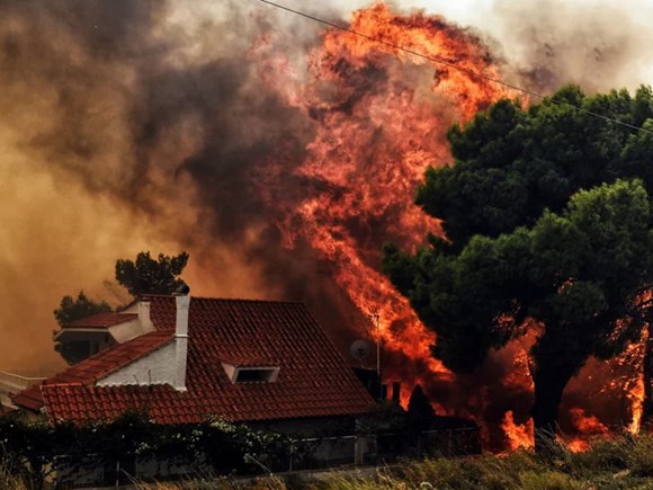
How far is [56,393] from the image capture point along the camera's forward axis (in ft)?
80.2

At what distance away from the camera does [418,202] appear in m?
32.0

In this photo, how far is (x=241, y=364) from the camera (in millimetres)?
28116

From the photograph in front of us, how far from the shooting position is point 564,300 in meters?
25.7

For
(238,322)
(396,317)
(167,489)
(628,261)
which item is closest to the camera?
(167,489)

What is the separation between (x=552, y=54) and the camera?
4948cm

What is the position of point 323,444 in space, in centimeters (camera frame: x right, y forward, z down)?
(-11, 2728, 758)

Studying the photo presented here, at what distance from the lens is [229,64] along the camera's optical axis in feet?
189

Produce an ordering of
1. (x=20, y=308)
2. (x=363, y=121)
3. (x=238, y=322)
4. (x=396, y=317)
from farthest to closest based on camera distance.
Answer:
(x=20, y=308) → (x=363, y=121) → (x=396, y=317) → (x=238, y=322)

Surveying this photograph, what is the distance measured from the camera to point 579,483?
49.2 ft

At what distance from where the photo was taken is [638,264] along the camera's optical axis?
84.4ft

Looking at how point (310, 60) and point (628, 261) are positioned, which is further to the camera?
point (310, 60)

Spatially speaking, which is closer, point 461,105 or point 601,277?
point 601,277

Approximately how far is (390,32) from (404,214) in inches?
505

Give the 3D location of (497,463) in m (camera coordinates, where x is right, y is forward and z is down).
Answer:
(4.46, 18.82, 5.72)

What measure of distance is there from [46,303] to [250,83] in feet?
80.8

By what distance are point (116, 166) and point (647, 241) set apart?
1737 inches

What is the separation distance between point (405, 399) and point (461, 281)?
14695 mm

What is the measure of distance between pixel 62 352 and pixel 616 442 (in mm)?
40793

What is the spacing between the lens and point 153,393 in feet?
86.0

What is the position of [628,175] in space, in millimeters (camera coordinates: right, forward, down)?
(12148, 28968, -2806)

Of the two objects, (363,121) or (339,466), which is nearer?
(339,466)

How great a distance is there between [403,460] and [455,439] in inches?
226
